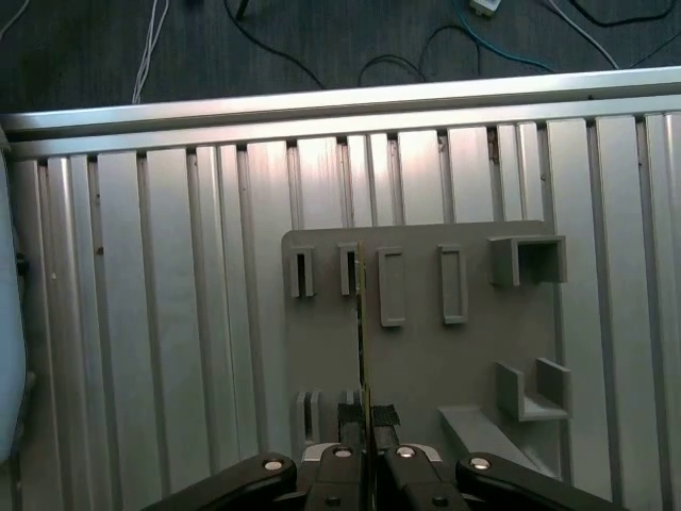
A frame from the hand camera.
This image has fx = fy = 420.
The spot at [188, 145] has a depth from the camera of thirty-three centimetres.
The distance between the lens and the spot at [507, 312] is thirty-two centimetres.
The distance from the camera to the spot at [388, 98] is thirty-three centimetres.
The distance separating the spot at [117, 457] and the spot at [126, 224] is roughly nineteen centimetres.
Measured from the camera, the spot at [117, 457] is thirty-three centimetres away.
